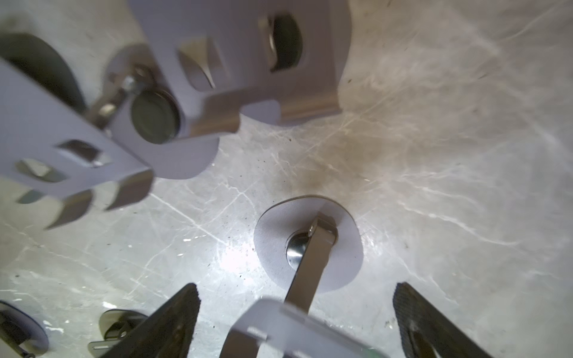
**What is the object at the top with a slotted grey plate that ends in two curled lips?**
a phone stand

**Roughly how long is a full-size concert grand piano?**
A concert grand piano is roughly 2.7 metres long.

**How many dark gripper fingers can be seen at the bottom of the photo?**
There are two dark gripper fingers.

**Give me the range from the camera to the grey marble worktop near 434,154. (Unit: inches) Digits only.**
5

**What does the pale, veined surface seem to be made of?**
It seems to be marble, or something made to look like marble.

